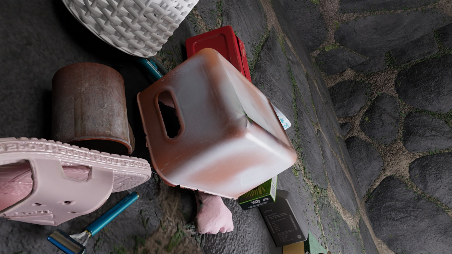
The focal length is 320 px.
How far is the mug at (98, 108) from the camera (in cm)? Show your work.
Endpoints: (94, 63), (94, 149)
Actual size ≈ 11.2 cm
Size in pixels = 149 − 63 = 86 px
Depth = focal length × actual size ÷ size in pixels = 320 × 11.2 ÷ 86 = 41.7 cm
